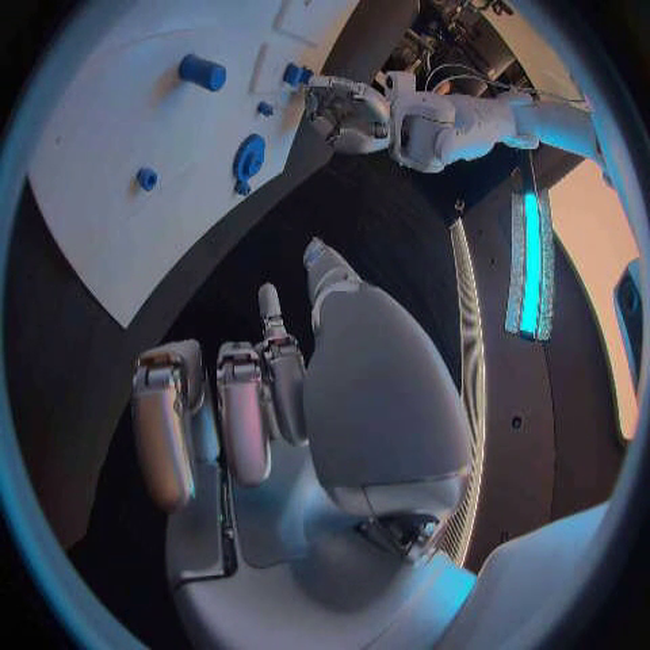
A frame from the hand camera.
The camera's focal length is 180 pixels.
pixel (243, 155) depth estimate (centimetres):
20
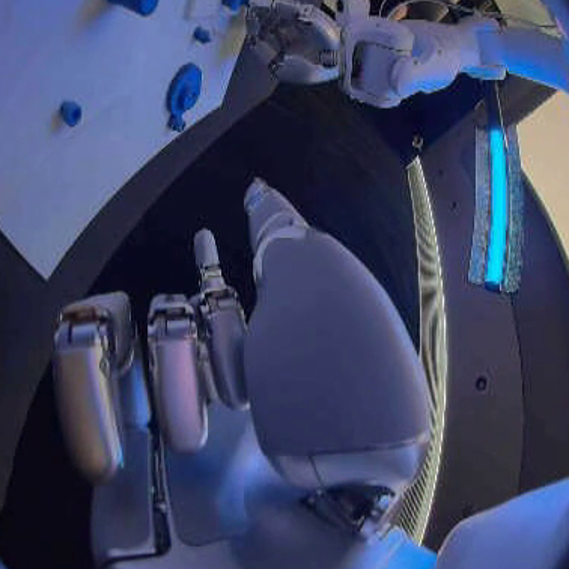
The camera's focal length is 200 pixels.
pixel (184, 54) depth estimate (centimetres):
16
